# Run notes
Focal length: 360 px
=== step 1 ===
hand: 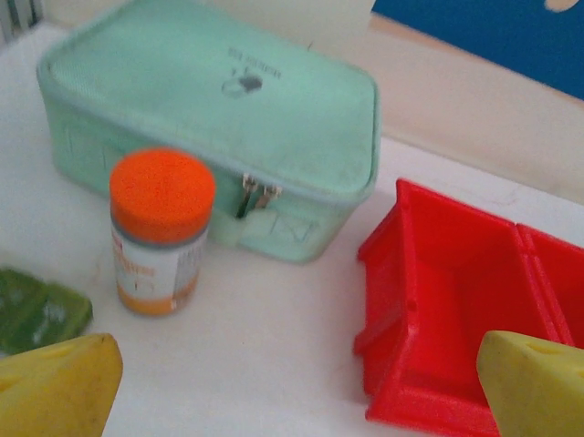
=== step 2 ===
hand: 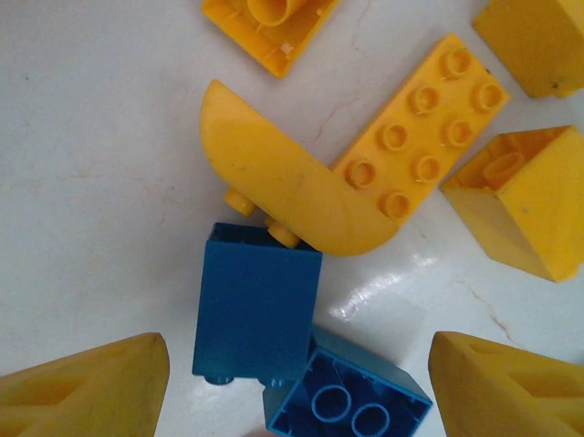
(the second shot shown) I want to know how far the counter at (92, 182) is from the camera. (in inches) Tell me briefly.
4.6 in from the camera.
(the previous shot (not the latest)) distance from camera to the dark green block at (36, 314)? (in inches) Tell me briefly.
Around 7.9 in.
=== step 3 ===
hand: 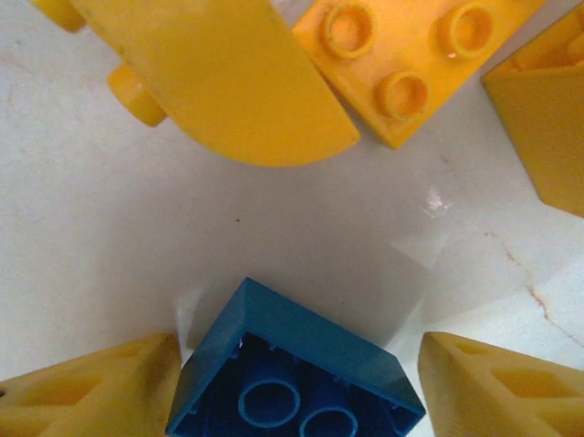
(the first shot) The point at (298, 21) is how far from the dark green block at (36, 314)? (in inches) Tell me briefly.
I get 15.6 in.
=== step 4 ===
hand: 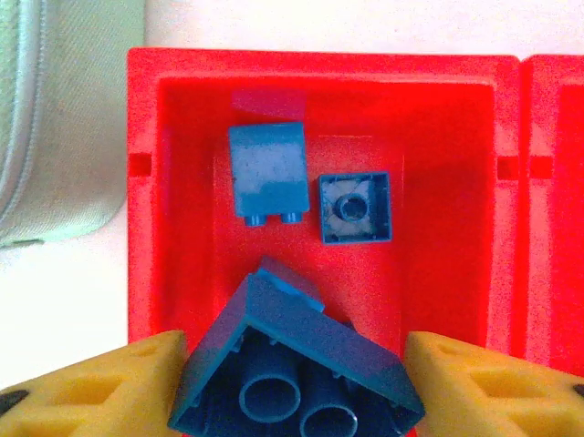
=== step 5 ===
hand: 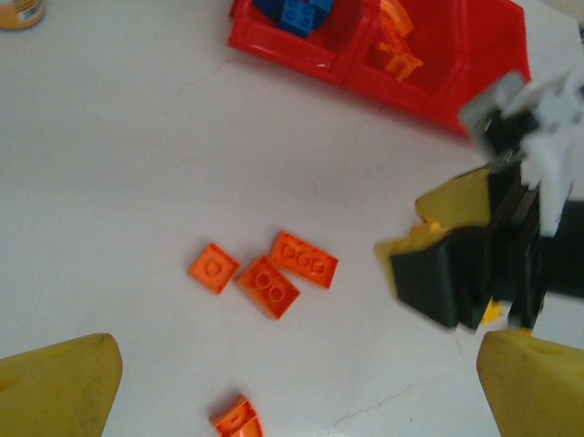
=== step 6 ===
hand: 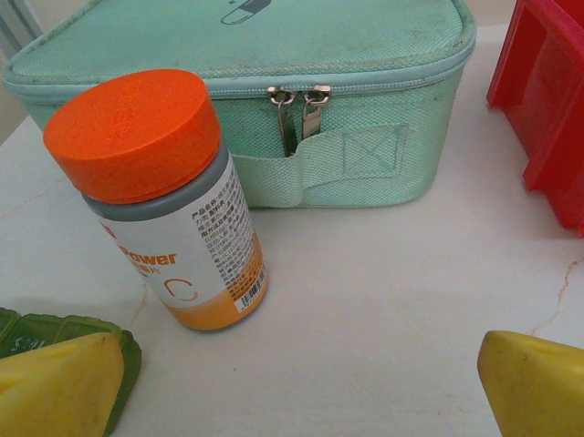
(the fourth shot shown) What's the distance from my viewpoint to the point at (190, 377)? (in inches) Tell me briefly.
Its depth is about 3.1 in.
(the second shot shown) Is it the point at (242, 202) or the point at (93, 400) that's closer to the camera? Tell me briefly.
Pretty sure it's the point at (93, 400).
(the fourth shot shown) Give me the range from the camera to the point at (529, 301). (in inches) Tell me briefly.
Its depth is about 4.2 in.
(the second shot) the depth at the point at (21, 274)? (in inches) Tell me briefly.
The point at (21, 274) sits about 4.6 in away.
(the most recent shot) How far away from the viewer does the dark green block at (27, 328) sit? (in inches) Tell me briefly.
I'd estimate 6.2 in.
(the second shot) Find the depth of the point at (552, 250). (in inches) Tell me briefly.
Maybe 4.3 in.
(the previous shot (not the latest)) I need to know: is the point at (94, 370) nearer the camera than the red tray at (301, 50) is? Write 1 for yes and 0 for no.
1
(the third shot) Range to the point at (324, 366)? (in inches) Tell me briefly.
Approximately 2.9 in.
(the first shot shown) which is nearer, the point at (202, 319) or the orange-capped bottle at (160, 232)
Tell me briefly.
Going with the orange-capped bottle at (160, 232).
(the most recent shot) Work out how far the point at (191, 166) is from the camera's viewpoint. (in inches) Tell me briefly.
The camera is 4.2 in from the point at (191, 166).
